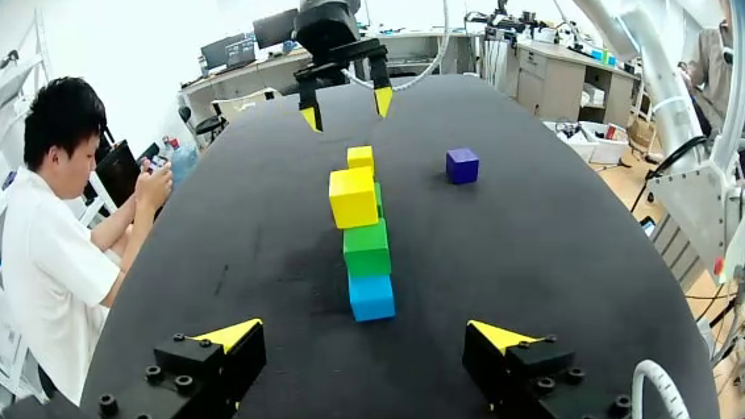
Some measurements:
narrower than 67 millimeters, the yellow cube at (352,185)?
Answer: yes
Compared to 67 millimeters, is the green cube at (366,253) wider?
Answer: no
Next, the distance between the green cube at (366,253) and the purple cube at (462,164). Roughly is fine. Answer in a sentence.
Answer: A straight line from the green cube at (366,253) to the purple cube at (462,164) would be 180 millimeters long.
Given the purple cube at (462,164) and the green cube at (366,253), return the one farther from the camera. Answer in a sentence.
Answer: In this photo, of the purple cube at (462,164) and the green cube at (366,253), the more distant one is the purple cube.
